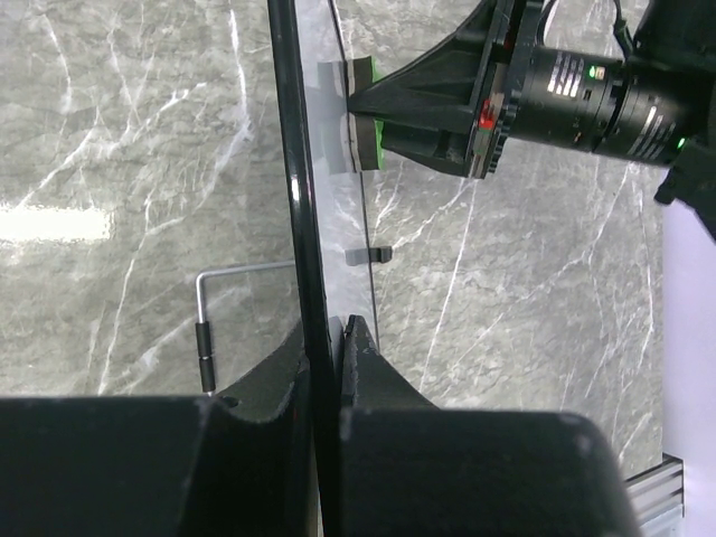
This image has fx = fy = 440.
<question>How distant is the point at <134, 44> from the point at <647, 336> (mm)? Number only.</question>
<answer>725</answer>
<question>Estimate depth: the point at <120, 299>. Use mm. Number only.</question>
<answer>315</answer>
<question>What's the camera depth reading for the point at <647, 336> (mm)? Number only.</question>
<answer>642</answer>
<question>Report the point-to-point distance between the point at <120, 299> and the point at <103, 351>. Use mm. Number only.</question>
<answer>39</answer>
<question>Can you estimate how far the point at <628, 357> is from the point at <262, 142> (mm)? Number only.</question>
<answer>580</answer>
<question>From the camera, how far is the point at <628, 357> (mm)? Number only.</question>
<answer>620</answer>
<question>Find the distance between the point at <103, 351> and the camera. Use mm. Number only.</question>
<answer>311</answer>
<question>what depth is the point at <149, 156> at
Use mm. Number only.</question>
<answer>322</answer>
